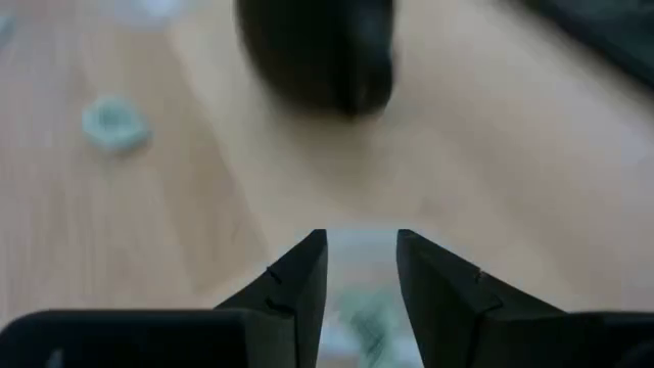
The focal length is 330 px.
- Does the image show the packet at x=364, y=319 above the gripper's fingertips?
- No.
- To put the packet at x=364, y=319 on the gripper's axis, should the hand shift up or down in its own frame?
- Down.
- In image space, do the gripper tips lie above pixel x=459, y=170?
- No.
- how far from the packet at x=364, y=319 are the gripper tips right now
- 9.1 cm.
